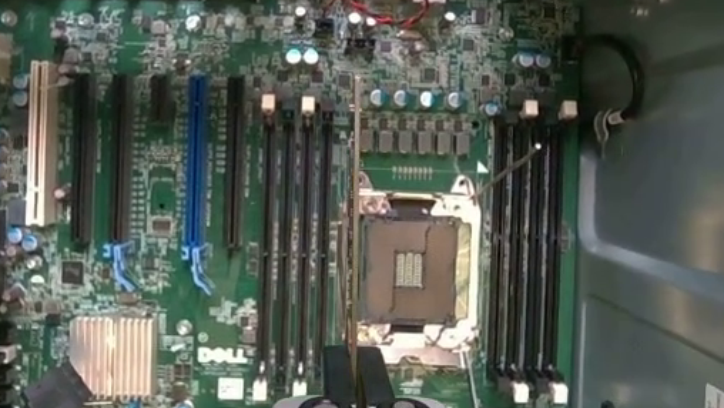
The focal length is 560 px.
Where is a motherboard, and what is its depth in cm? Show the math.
Position in the image: (180, 171)
Opposite edges: (5, 243), (573, 233)
Apparent size = √((573 - 5)² + (243 - 233)²) = 568 px
Actual size ≈ 30.9 cm
Depth = focal length × actual size / apparent size = 560 × 30.9 / 568 = 30.5 cm
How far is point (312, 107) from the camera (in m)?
0.289
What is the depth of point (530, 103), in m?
0.290
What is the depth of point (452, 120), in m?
0.309
